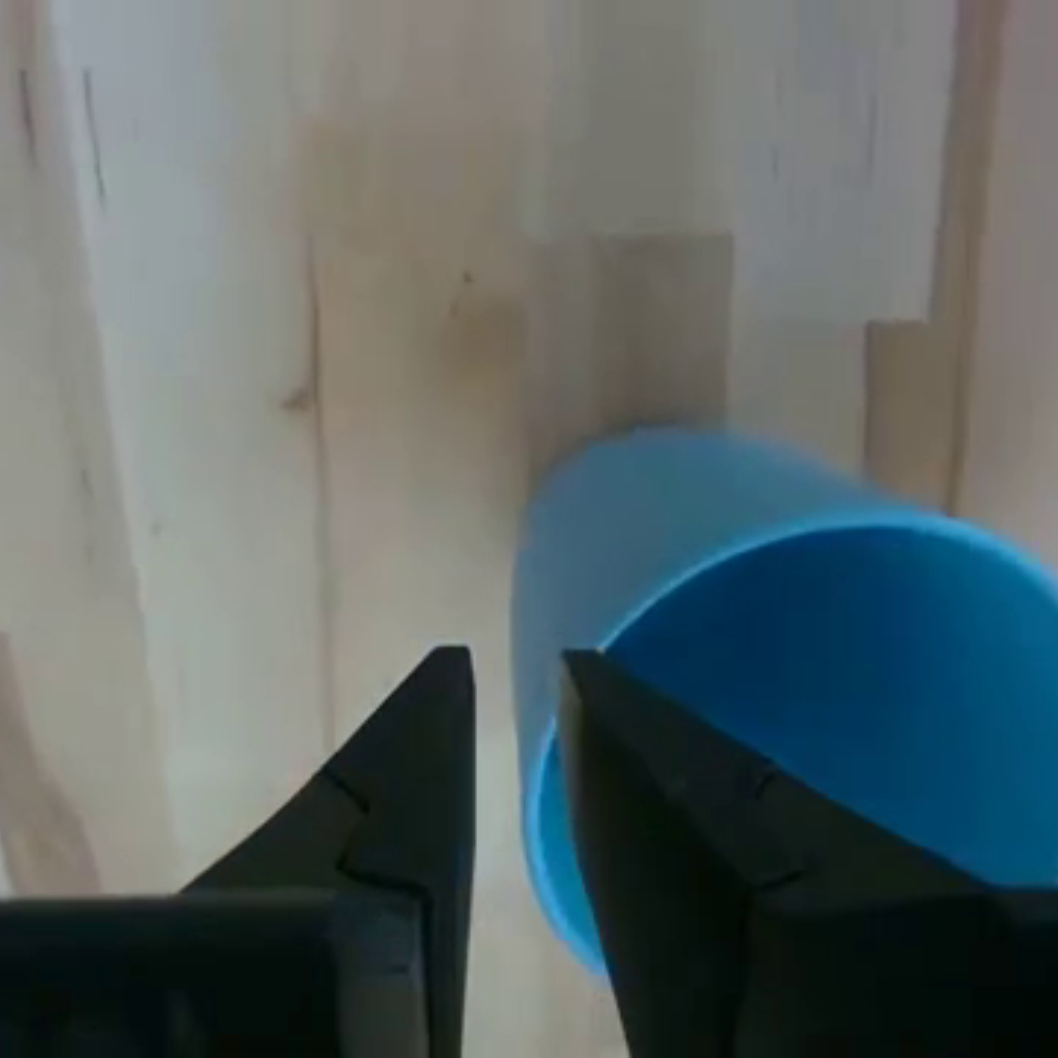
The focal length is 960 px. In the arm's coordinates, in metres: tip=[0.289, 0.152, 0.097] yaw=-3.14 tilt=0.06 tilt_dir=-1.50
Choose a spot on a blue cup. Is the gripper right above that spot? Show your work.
Blue cup: at (944, 750)
Spot straight below the gripper: (497, 457)
Gap right in the image ≈ 0.067 m
Gap up in the image ≈ -0.028 m
Image right, in the arm's axes = (cos(yaw), sin(yaw)) = (cos(-3.14), sin(-3.14)) = (-1.000, -0.002)
Image up, in the arm's axes = (-sin(yaw), cos(yaw)) = (0.002, -1.000)
Move = gap right × image right + gap up × image up = 0.067 × (-1.000, -0.002) + (-0.028) × (0.002, -1.000) = (-0.067, 0.028) m
Goal = tip + move = (0.289, 0.152) + (-0.067, 0.028) = (0.222, 0.180) m
Length of the move = √((-0.067)² + 0.028²) = 0.073 m
Lined up (within 0.02 m)? 0.073 ≥ 0.02, so no
